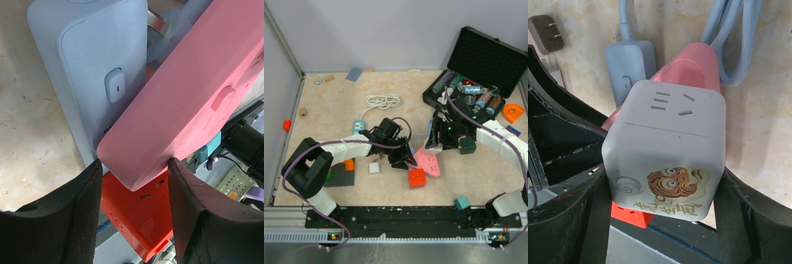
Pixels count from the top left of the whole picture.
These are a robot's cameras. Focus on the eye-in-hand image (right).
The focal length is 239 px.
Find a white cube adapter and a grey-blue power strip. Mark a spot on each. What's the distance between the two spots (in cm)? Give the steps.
White cube adapter: pixel (667, 148), depth ≈ 10.4 cm
Grey-blue power strip: pixel (628, 69), depth ≈ 22.7 cm
Offset in the image plane ≈ 7.9 cm
Depth offset = 22.7 - 10.4 = 12.3 cm
Distance = √(offset in the image plane² + depth offset²) = √(7.9² + 12.3²) = 14.6 cm
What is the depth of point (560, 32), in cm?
28.6
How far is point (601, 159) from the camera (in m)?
0.217
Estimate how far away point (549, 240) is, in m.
0.057
